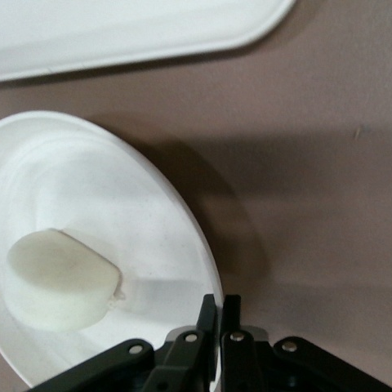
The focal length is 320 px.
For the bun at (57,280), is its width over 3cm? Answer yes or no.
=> Yes.
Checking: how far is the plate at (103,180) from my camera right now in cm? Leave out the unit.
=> 17.5
